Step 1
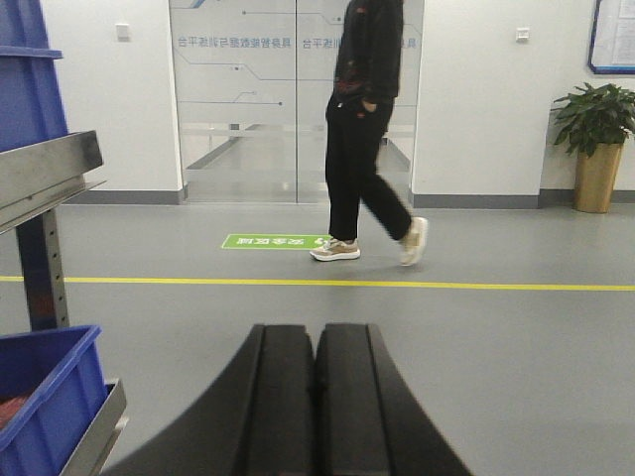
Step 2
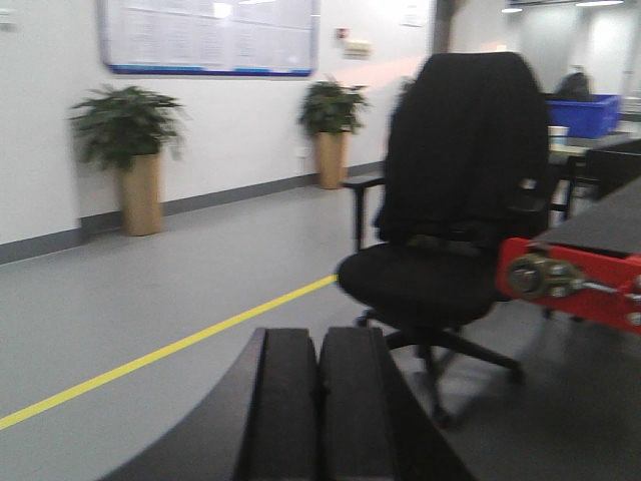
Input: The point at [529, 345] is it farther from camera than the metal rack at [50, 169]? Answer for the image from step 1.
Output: Yep
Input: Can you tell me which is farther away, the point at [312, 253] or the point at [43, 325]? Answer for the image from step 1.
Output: The point at [312, 253]
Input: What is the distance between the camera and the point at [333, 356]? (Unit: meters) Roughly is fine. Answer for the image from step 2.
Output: Approximately 0.1m
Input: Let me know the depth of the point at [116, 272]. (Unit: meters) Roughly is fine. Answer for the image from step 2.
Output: Approximately 2.9m
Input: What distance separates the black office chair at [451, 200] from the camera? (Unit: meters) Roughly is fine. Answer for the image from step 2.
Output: Approximately 1.5m
